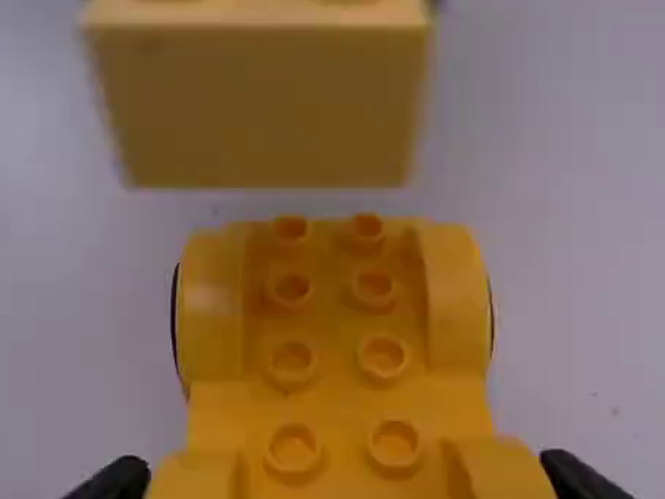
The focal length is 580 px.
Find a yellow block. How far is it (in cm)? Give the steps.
Position in the image: (259, 41)
Opposite edges: (91, 51), (426, 51)
Span in pixels = 426 - 91 = 335 px
Real span: about 3.2 cm
Distance = focal length * real span / span in pixels = 580 * 3.2 / 335 = 5.5 cm
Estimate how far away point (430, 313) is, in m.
0.103
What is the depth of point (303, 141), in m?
0.061
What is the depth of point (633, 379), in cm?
12.8
